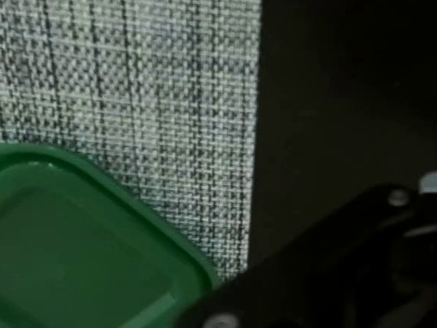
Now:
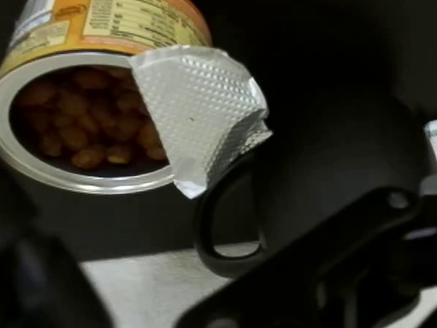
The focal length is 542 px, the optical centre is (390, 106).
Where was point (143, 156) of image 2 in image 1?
out of view
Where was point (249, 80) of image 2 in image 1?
out of view
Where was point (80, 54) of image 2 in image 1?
out of view
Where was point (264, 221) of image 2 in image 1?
out of view
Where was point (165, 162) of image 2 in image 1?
out of view
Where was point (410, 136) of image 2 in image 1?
out of view
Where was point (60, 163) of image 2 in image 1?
out of view
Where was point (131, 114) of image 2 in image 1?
out of view
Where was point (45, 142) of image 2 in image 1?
out of view
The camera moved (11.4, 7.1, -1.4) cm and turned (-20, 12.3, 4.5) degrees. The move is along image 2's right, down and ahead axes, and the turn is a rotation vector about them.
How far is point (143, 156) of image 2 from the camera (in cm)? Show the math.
Same point in image 1: out of view, so can't triangulate
Estimated depth ~ 26.5 cm
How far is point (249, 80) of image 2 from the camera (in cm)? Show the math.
Same point in image 1: out of view, so can't triangulate
Estimated depth ~ 23.7 cm
